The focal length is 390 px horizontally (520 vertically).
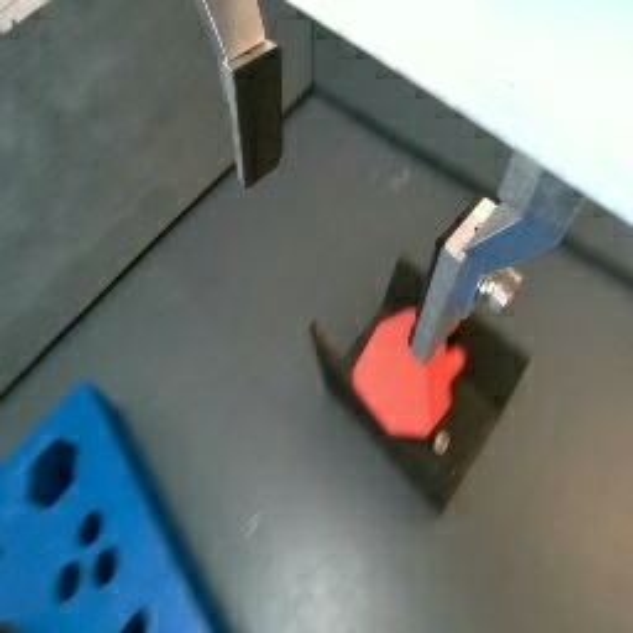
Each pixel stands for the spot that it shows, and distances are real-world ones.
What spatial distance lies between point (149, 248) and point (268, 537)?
0.964 ft

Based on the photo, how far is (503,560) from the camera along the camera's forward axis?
26.3 cm

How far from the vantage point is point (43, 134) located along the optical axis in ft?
1.319

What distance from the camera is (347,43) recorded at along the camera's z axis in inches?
18.98

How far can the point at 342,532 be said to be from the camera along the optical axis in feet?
0.949

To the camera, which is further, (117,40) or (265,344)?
(117,40)

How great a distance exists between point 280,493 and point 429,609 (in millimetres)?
123

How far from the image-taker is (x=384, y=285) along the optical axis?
1.228 feet

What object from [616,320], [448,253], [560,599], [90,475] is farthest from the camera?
[616,320]

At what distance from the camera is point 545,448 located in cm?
28.7

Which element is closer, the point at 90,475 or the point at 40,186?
the point at 90,475

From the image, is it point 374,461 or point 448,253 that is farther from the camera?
point 374,461

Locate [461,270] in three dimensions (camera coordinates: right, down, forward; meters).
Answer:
(0.041, -0.010, 0.105)

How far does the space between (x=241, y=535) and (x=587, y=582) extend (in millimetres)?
240

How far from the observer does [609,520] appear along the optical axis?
0.261 metres

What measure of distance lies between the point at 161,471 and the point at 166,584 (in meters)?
0.100

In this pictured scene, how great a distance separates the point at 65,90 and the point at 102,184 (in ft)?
0.258

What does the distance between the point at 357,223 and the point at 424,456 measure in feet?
0.738

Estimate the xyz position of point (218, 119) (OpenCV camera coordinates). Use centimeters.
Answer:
(-11.0, -18.3, 47.2)

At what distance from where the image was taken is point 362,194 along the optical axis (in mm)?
431

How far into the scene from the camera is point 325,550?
11.28 inches

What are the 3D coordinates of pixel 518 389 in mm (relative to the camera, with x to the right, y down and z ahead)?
(168, 42, 309)

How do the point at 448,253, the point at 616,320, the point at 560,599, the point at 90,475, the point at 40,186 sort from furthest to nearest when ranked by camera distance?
the point at 40,186 → the point at 616,320 → the point at 90,475 → the point at 560,599 → the point at 448,253
